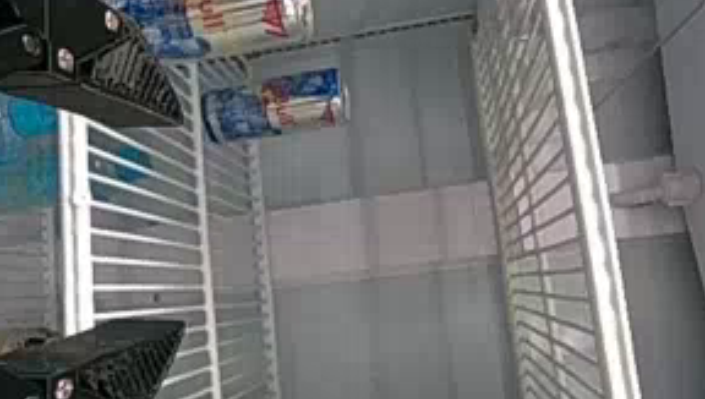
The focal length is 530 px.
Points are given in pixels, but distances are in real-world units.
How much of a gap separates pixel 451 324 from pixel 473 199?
0.476 ft

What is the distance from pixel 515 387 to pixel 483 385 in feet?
0.11

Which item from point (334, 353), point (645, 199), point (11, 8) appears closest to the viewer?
point (11, 8)

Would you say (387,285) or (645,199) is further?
(387,285)

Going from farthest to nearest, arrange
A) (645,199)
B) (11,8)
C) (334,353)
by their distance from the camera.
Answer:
(334,353) > (645,199) > (11,8)

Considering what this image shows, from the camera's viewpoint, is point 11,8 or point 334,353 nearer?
point 11,8

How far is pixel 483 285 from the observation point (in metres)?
0.60

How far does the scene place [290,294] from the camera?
2.078 ft

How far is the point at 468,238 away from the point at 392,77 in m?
0.22

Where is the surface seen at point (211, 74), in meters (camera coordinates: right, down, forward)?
(-0.147, -0.131, 0.564)

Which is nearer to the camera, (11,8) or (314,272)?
(11,8)

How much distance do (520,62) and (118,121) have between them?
0.32 meters

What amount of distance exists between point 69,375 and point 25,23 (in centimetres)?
8.1

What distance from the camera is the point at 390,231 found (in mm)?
613

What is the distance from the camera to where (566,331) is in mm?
576

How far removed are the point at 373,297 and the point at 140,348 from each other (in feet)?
1.57

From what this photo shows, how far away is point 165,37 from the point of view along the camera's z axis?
345 mm

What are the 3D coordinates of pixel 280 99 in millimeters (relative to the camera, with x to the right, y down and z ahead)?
(-65, -90, 485)

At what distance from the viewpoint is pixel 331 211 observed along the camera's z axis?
0.63m

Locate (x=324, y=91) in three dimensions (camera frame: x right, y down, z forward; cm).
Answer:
(-2.5, -9.6, 48.0)

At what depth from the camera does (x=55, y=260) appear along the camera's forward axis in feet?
2.22

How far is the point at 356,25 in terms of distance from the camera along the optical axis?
61.6 cm

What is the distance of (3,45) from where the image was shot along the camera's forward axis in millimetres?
113
